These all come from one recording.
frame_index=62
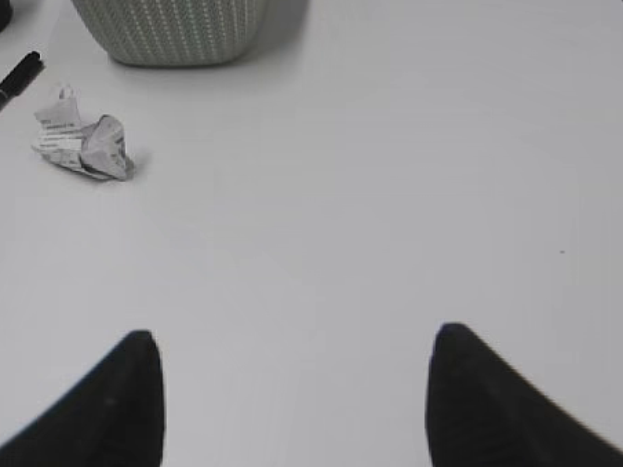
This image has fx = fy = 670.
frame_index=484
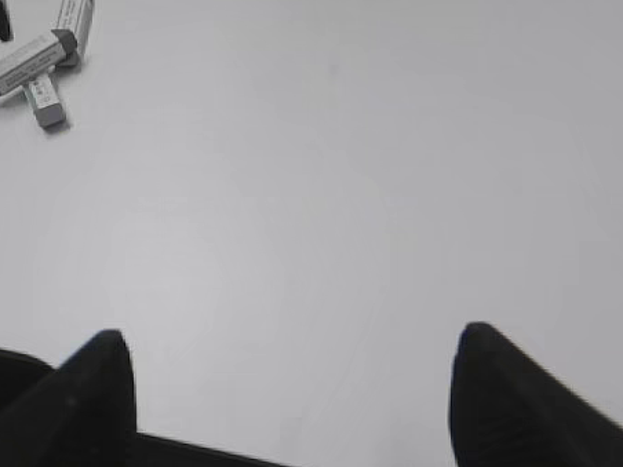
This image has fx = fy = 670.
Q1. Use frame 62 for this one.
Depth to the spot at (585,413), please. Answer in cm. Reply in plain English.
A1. I'd say 34.9 centimetres.

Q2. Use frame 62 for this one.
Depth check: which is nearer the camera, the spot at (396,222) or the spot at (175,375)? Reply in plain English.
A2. Going with the spot at (175,375).

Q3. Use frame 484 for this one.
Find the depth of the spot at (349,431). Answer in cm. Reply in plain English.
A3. It's 31.9 centimetres away.

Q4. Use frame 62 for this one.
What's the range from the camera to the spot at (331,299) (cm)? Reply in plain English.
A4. Its depth is about 39.8 centimetres.

